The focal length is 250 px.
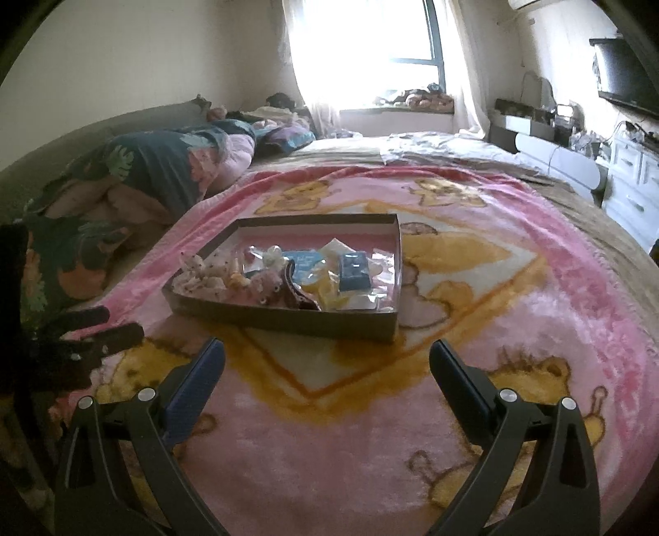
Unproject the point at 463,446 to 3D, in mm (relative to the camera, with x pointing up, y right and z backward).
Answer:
(-131, 102, -134)

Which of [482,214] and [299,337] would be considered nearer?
[299,337]

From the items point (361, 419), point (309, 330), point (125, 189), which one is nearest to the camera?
point (361, 419)

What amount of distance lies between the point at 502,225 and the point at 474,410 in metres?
0.45

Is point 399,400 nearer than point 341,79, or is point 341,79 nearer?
point 399,400

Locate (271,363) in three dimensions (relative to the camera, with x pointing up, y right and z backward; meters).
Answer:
(-0.088, -0.054, -0.228)

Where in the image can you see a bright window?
[383,41]

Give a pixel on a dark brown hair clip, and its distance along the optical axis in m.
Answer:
(295,289), 0.279 m

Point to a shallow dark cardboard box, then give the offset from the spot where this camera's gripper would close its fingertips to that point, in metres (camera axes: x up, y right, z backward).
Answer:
(288,316), offset (-0.007, -0.038, -0.112)

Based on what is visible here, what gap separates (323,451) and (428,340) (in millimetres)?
145

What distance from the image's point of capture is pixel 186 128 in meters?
0.77

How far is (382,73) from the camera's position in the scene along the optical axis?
7.687 feet

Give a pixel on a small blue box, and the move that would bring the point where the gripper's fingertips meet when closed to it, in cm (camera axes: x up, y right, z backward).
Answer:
(353, 272), offset (3.5, 2.5, -11.5)

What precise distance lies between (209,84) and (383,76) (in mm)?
2009

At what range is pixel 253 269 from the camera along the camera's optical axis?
34.9 cm

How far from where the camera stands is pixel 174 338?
0.870 ft

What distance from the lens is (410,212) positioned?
18.71 inches

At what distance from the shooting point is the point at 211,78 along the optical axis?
73.74 inches

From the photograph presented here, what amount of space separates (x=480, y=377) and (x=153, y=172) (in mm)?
699

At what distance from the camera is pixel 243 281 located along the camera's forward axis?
0.32 meters

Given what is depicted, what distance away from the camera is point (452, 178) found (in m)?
0.64
